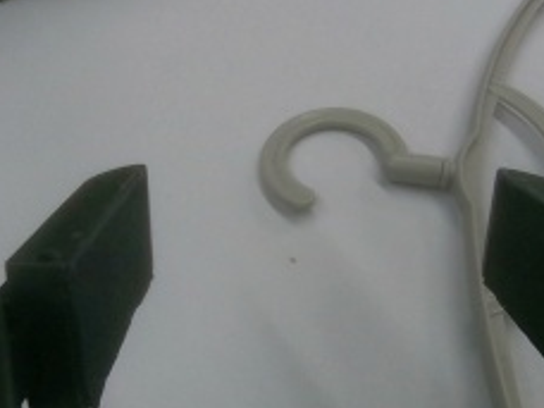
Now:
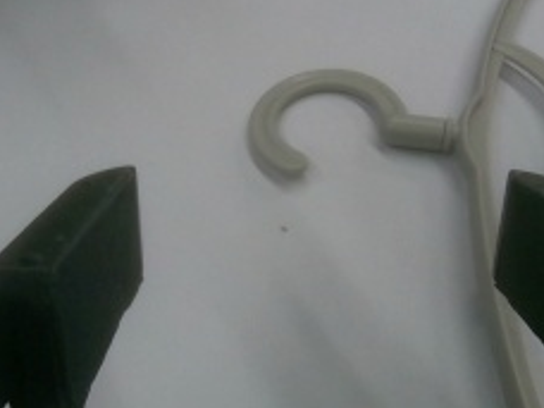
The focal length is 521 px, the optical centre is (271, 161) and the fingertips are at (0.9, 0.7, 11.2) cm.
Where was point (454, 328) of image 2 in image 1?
[450, 354]
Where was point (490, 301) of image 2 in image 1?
[483, 331]
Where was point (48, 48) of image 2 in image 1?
[70, 82]
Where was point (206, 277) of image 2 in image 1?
[217, 303]
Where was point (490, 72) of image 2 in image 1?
[485, 112]
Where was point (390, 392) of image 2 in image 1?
out of view
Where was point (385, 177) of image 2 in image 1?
[387, 213]
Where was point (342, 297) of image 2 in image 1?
[346, 323]
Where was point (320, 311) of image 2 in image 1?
[325, 336]
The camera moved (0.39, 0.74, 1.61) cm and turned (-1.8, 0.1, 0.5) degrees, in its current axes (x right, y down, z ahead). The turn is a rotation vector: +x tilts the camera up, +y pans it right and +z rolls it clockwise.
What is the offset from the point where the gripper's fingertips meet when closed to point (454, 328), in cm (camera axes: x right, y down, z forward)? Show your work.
In image 1: (450, 354)
Lens distortion: small
Without the rotation = (450, 354) rotated by (1.8, -0.1, -0.5) degrees = (449, 334)
Disparity in y = 334 - 328 = 6 px, too small to triangulate
Depth: about 16.7 cm
Right of the camera = (x - centre x) * depth / focal length = (454 - 271) * 16.7 / 521 = 5.9 cm
Down from the camera = (y - centre y) * depth / focal length = (328 - 161) * 16.7 / 521 = 5.4 cm
Offset = (right, down, depth) - fingertips = (5.9, 5.4, 16.7) - (0.9, 0.7, 11.2) = (5.0, 4.7, 5.5) cm
Would the fingertips close on that exact spot? no
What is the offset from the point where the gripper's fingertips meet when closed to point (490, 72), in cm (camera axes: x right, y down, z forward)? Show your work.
In image 1: (485, 112)
Lens distortion: small
Without the rotation = (485, 112) rotated by (1.8, -0.1, -0.5) degrees = (484, 94)
Disparity in y = 94 - 72 = 22 px
Pixels from centre = 94 - 161 = -67 px
Depth = (focal length * move down - pixels from centre * move ahead) / disparity = (521 * 0.74 - (-67) * 1.61) / 22 = (385.54 - (-107.87)) / 22 = 493.41 / 22 = 22.4 cm
Right of the camera = (x - centre x) * depth / focal length = (490 - 271) * 22.4 / 521 = 9.4 cm
Down from the camera = (y - centre y) * depth / focal length = (72 - 161) * 22.4 / 521 = -3.8 cm
Offset = (right, down, depth) - fingertips = (9.4, -3.8, 22.4) - (0.9, 0.7, 11.2) = (8.5, -4.5, 11.2) cm
Would the fingertips close on that exact spot? no
